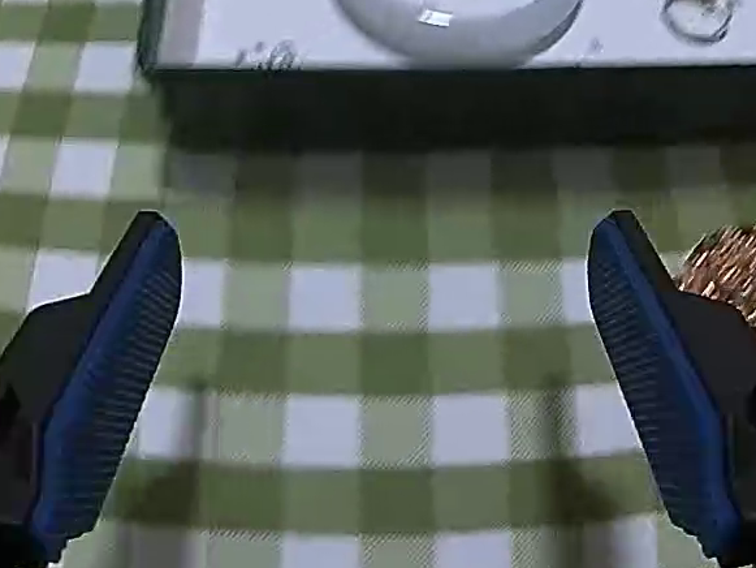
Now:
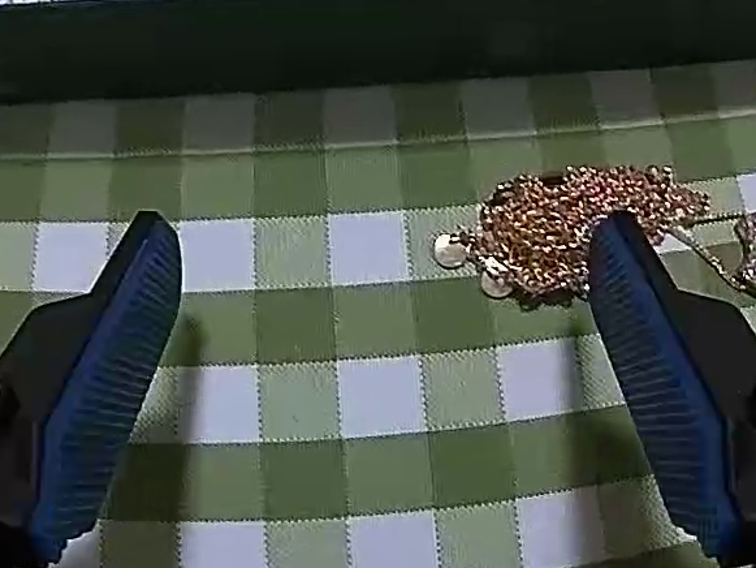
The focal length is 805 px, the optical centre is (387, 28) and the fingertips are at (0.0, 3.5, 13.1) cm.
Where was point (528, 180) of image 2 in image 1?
[727, 231]
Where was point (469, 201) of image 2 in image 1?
[678, 249]
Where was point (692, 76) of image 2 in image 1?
out of view
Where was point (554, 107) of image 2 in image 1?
[741, 169]
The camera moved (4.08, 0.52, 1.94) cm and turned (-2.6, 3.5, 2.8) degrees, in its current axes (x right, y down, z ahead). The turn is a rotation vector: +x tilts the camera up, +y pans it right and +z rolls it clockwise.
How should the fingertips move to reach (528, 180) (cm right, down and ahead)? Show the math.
Same point in image 1: (727, 231)
Lens distortion: too large to triangulate
Estimated depth ≈ 15.3 cm
Right of the camera = (x - centre x) · depth / focal length = (528 - 387) · 15.3 / 805 = 2.7 cm
Down from the camera = (y - centre y) · depth / focal length = (180 - 28) · 15.3 / 805 = 2.9 cm
Offset = (right, down, depth) - fingertips = (2.7, 2.9, 15.3) - (0.0, 3.5, 13.1) = (2.7, -0.6, 2.2) cm
Between the fingers? no
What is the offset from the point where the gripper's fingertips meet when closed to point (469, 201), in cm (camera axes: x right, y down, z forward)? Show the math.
Same point in image 1: (678, 249)
Lens distortion: too large to triangulate
Estimated depth ≈ 15.4 cm
Right of the camera = (x - centre x) · depth / focal length = (469 - 387) · 15.4 / 805 = 1.6 cm
Down from the camera = (y - centre y) · depth / focal length = (201 - 28) · 15.4 / 805 = 3.3 cm
Offset = (right, down, depth) - fingertips = (1.6, 3.3, 15.4) - (0.0, 3.5, 13.1) = (1.6, -0.2, 2.3) cm
Between the fingers? no
